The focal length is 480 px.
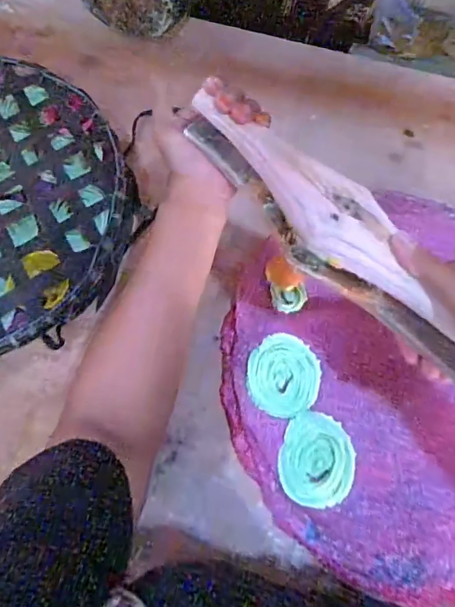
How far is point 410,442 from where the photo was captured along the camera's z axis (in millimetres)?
529

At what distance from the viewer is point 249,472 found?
514 mm

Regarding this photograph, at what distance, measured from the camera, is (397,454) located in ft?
1.723

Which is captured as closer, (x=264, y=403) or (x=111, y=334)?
(x=111, y=334)

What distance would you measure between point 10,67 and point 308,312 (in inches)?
18.10

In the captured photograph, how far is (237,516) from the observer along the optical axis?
0.506 metres

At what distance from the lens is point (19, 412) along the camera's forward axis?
50.1 centimetres

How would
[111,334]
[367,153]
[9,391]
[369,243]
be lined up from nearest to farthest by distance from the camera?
[369,243]
[111,334]
[9,391]
[367,153]

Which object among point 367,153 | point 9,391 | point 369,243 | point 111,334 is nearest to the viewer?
point 369,243

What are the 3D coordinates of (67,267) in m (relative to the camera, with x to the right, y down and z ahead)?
(-0.170, -0.043, 0.508)

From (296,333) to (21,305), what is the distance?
28.5 centimetres

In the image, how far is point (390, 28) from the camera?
0.696 m

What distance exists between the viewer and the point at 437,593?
1.654 feet

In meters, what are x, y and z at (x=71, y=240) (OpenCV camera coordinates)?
(-0.168, -0.071, 0.512)

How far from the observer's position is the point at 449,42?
74.9 centimetres

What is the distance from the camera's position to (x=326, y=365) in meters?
0.537

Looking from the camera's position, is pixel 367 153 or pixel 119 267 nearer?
pixel 119 267

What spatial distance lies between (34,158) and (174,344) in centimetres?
28.2

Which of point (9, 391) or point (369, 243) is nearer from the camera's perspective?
point (369, 243)

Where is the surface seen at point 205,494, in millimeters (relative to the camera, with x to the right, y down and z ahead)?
(-22, 165, 506)

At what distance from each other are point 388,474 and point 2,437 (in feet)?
1.205

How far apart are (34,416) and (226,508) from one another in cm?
20.1

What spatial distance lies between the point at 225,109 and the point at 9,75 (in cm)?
34.2
